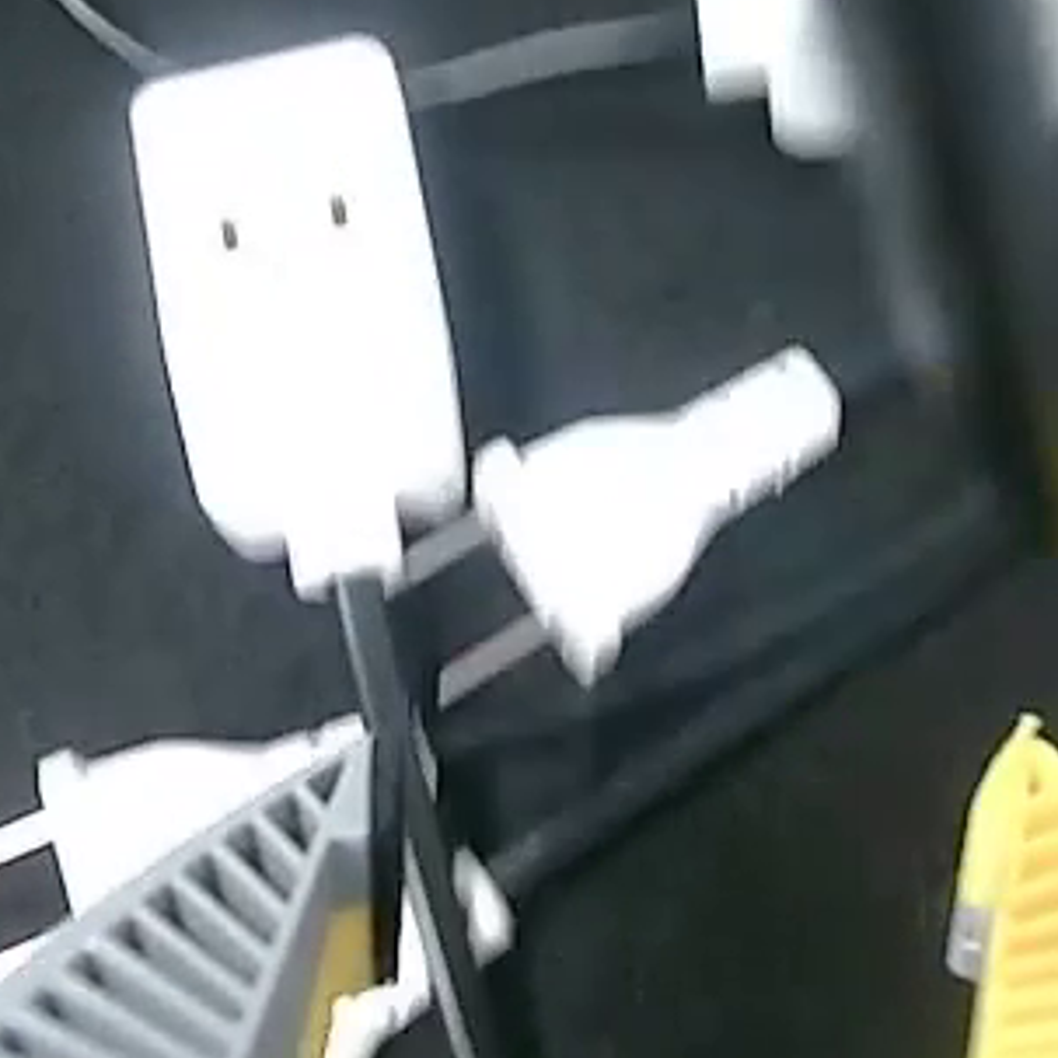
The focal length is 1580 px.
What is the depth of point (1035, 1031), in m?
0.083
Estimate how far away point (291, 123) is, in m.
0.170
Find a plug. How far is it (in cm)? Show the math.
Location: (284, 211)
Opposite edges: (254, 62), (348, 573)
Apparent size = √((348 − 254)² + (573 − 62)²) = 520 px
Actual size ≈ 5.7 cm
Distance from the camera = focal length × actual size ÷ apparent size = 1580 × 5.7 ÷ 520 = 17.3 cm
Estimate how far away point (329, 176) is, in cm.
16.8
